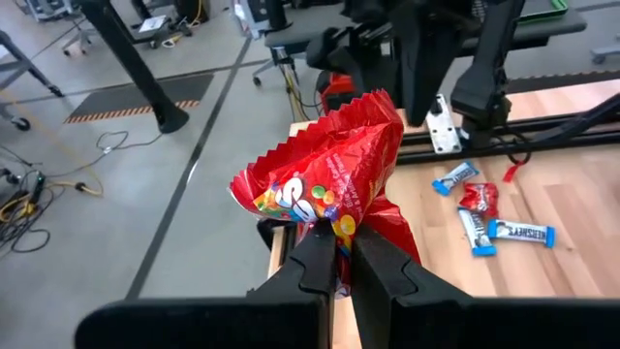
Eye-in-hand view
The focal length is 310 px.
### How far apart are point (149, 248) and point (262, 288) in real space, point to point? Tell me briefly.
About 197 cm, straight-line.

### what depth is point (21, 39) at
Tell me briefly.
About 443 cm.

### Between point (535, 182) and point (597, 55), which is nearer the lens? Tell me briefly.
point (535, 182)

### Point (107, 279) is it farther from camera than point (389, 307)?
Yes

### Determine whether point (149, 248) or point (262, 288) is closer to the camera. Tell me briefly.
Point (262, 288) is closer.

### Please compute the straight-line distance between point (597, 55) and point (389, 307). Tell me briefly.
267 cm

### What's the length of the vector from point (107, 279) to point (21, 39)? Tell me briefly.
The distance is about 480 cm.

